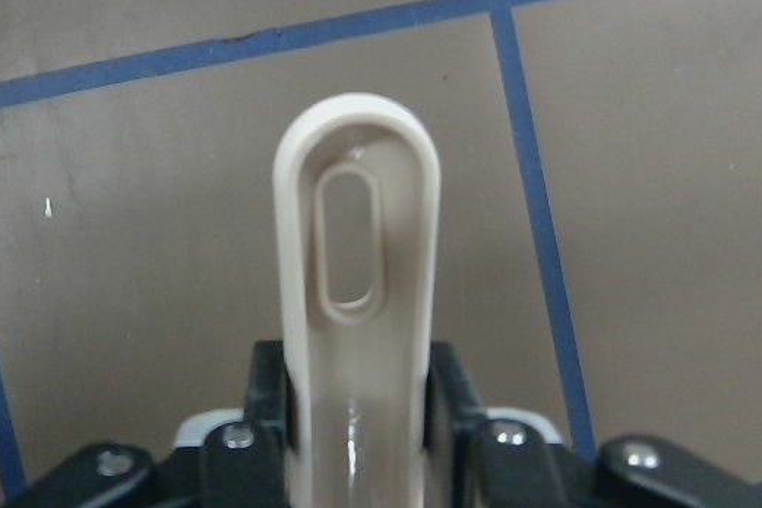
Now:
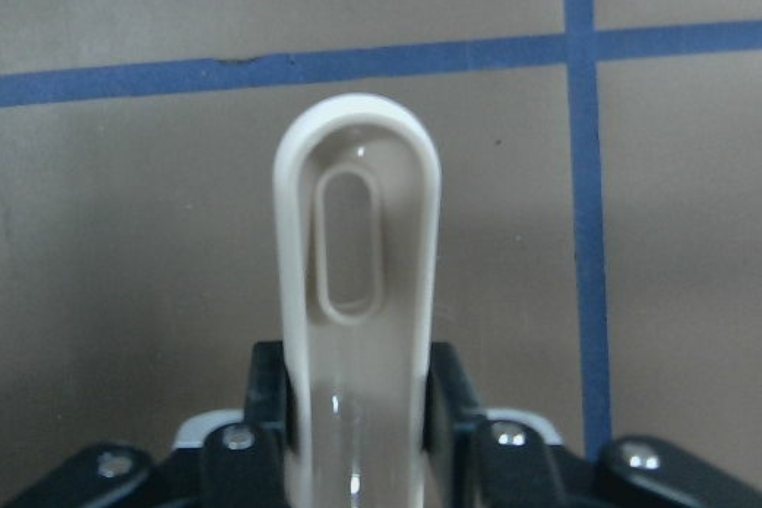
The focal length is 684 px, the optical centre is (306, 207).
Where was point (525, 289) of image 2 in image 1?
[482, 189]
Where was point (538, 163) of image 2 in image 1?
[478, 90]
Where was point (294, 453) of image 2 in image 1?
moved
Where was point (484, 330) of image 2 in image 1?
[455, 226]
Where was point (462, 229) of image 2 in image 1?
hidden
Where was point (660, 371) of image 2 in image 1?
[596, 242]
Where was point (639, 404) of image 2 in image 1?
[585, 271]
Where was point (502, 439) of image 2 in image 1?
on the gripper
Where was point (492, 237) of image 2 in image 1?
[450, 152]
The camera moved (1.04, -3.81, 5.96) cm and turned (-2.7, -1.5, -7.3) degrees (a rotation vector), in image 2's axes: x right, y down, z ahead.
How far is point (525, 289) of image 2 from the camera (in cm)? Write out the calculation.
Match in image 1: (482, 189)
Lens distortion: small
Corrected for the turn = (482, 189) rotated by (2.7, 1.5, 7.3) degrees = (504, 180)
Parallax in y = 180 − 289 = -109 px
Pixels from centre = 180 − 207 = -27 px
Depth = (focal length × move down − pixels from centre × move ahead) ÷ parallax = (684 × (-3.81) − (-27) × 5.96) ÷ (-109) = (-2606.04 − (-160.92)) ÷ (-109) = -2445.12 ÷ (-109) = 22.4 cm
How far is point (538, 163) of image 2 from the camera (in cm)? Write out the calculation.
Match in image 1: (478, 90)
Lens distortion: small
Corrected for the turn = (478, 90) rotated by (2.7, 1.5, 7.3) degrees = (514, 80)
Parallax in y = 80 − 163 = -83 px
Pixels from centre = 80 − 207 = -127 px
Depth = (focal length × move down − pixels from centre × move ahead) ÷ parallax = (684 × (-3.81) − (-127) × 5.96) ÷ (-83) = (-2606.04 − (-756.92)) ÷ (-83) = -1849.12 ÷ (-83) = 22.3 cm
